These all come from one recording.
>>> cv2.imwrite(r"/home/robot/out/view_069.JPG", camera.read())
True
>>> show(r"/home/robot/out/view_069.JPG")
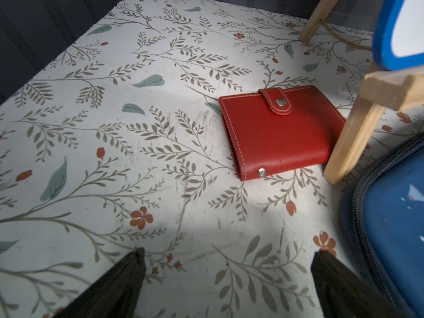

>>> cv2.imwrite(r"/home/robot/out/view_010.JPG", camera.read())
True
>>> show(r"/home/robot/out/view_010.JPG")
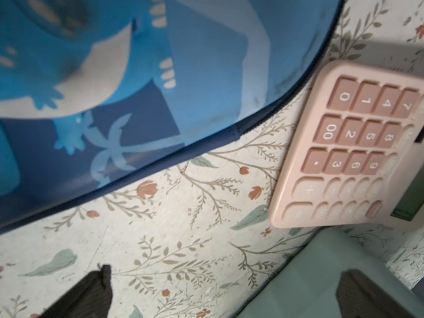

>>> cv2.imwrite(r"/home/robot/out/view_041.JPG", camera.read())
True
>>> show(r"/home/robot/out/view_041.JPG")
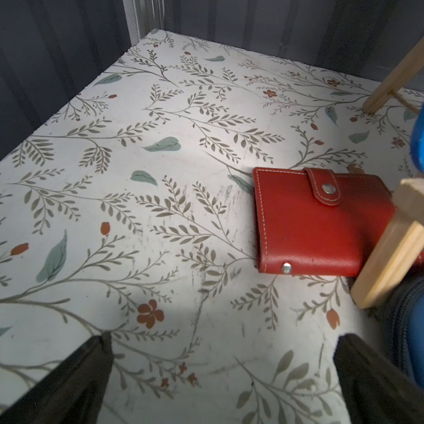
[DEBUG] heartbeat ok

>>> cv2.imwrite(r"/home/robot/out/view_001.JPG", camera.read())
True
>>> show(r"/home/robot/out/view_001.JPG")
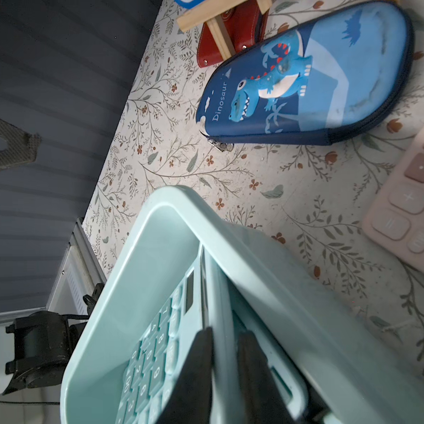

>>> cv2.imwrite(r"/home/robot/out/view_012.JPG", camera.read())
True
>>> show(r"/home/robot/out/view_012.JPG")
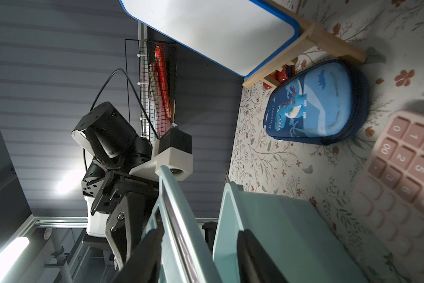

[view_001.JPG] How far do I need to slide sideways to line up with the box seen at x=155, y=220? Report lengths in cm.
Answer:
The left/right gap between the gripper fingers and the box seen at x=155, y=220 measures 4.8 cm left.
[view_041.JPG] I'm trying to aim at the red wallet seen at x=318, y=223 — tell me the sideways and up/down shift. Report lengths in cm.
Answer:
The planar move that aligns the end effector with the red wallet seen at x=318, y=223 is 6.5 cm right and 1.1 cm up.
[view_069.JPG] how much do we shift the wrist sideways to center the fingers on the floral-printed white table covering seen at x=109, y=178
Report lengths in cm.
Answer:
Lining my fingers up with the floral-printed white table covering seen at x=109, y=178 takes a sideways move of 8.4 cm left.
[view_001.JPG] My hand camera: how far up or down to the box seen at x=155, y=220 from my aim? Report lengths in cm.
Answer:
In end-effector coordinates, the vertical delta from the gripper's pointing axis to the box seen at x=155, y=220 is 1.3 cm up.
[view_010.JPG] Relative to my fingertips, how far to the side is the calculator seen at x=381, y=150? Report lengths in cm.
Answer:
Lining my fingers up with the calculator seen at x=381, y=150 takes a sideways move of 10.9 cm right.
